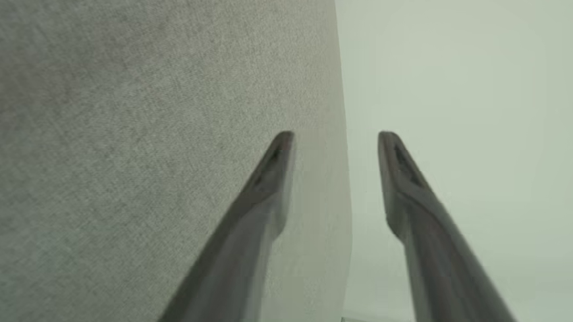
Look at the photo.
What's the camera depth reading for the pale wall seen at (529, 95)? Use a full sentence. Seen from the camera, the pale wall seen at (529, 95) lies at a depth of 572 mm.
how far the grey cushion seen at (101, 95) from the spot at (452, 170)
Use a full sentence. A straight line from the grey cushion seen at (101, 95) to the spot at (452, 170) would be 804 mm long.
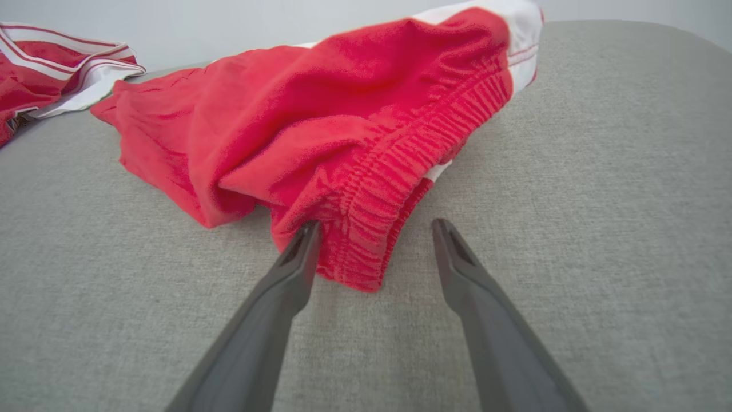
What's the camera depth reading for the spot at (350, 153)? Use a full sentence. Seen from the camera, the spot at (350, 153) lies at a depth of 94 mm.
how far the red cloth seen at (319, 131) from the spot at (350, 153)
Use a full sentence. A straight line from the red cloth seen at (319, 131) to the spot at (350, 153) would be 14 mm long.
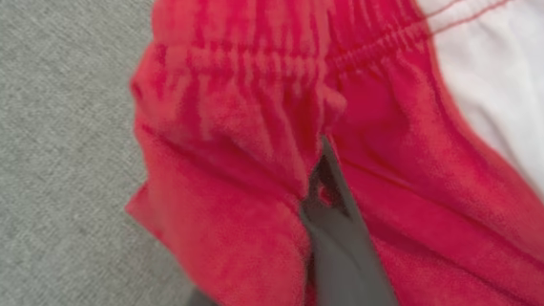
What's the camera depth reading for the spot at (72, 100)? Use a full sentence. Seen from the camera, the spot at (72, 100) lies at a depth of 141 mm.
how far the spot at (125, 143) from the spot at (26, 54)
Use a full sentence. A straight line from the spot at (125, 143) to the spot at (26, 54) would be 42 mm long.
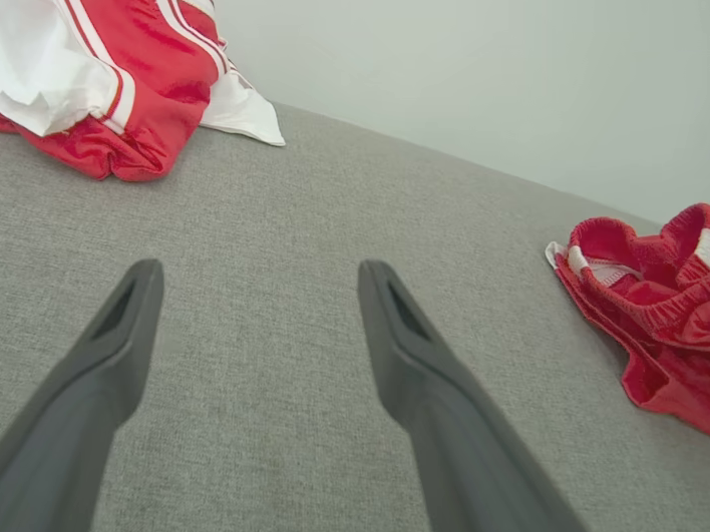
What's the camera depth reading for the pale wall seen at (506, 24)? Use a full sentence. Seen from the camera, the pale wall seen at (506, 24) lies at a depth of 622 mm.
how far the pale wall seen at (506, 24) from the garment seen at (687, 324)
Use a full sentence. A straight line from the pale wall seen at (506, 24) to the garment seen at (687, 324) would be 446 mm long.
